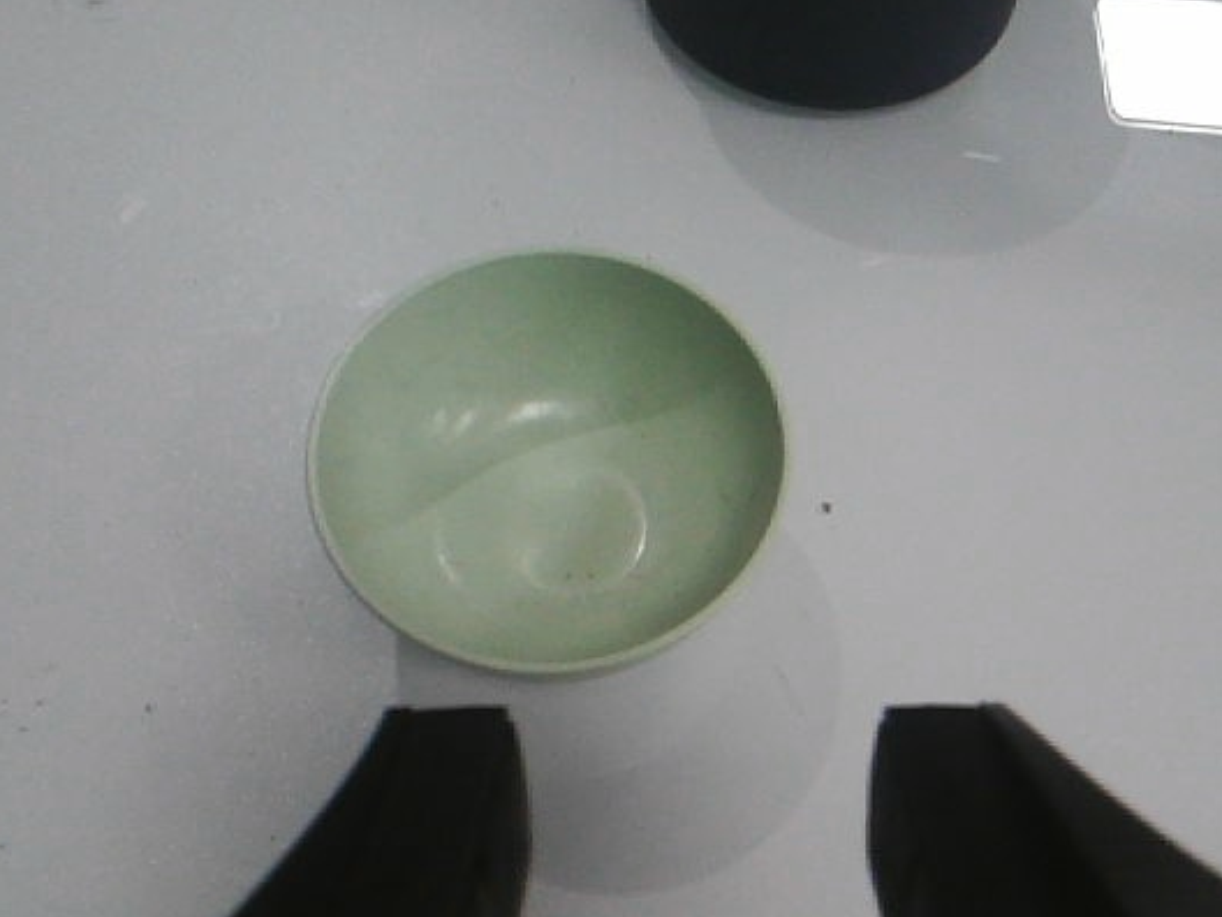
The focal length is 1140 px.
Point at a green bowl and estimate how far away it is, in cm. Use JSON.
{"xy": [547, 452], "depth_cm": 39.1}
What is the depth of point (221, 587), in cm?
35.9
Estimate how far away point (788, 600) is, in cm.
36.8
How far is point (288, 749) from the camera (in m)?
0.337
